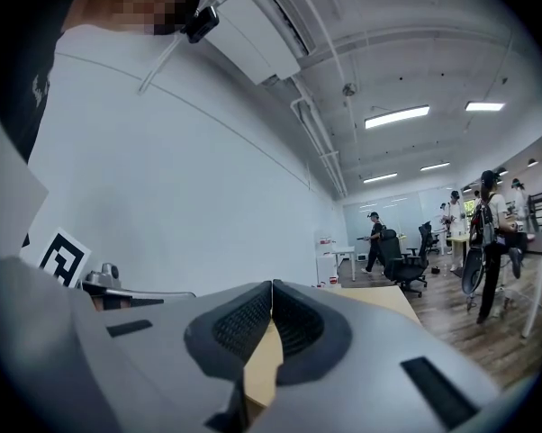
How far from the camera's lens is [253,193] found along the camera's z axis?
1105 mm

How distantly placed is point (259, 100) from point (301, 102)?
0.539 metres

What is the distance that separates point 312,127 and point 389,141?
2.890 meters

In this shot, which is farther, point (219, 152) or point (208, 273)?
point (219, 152)

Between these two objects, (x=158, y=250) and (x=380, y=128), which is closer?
(x=158, y=250)

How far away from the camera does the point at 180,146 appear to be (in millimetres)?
627

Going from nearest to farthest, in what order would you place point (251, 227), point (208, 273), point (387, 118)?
point (208, 273), point (251, 227), point (387, 118)

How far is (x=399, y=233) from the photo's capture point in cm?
337.5

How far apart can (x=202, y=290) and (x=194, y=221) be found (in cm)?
36.7

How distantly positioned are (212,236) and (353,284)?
289.9 cm

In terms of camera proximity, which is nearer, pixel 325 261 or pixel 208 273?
pixel 208 273

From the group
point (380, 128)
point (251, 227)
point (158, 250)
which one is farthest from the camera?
point (380, 128)

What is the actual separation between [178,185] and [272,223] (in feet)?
2.764

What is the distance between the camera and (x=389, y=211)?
141.14 inches

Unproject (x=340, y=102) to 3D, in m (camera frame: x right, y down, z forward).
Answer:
(1.242, -2.053, 1.824)

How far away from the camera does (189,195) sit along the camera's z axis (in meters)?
0.662

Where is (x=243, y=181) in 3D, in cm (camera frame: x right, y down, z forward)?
(-21.4, -27.2, 102.7)

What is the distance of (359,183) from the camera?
4.142 m

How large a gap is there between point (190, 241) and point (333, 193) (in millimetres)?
4782

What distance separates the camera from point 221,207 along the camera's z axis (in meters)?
0.823

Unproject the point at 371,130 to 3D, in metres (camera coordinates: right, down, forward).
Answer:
(2.350, -2.027, 2.404)

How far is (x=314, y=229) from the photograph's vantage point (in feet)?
7.452

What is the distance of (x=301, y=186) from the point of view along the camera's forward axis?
2061 mm
